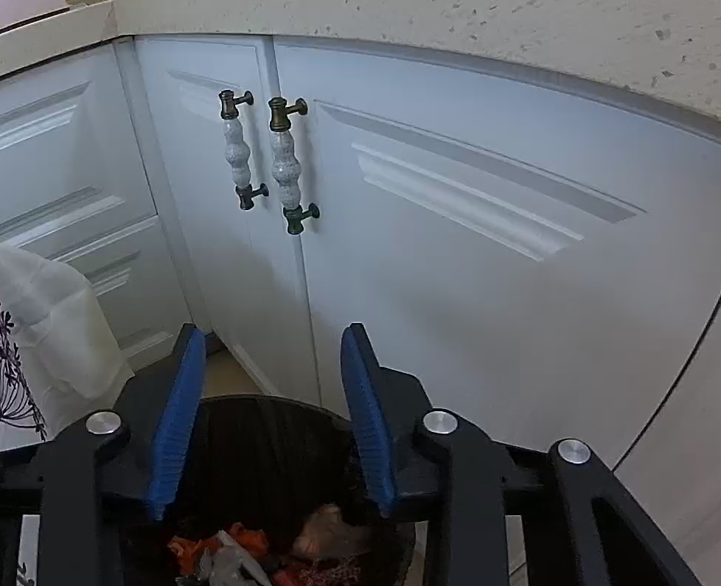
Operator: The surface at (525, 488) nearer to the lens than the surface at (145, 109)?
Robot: Yes
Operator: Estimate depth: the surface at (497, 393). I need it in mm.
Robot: 306 mm
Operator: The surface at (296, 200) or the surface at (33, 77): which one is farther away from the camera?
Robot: The surface at (33, 77)
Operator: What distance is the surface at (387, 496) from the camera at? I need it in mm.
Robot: 73 mm
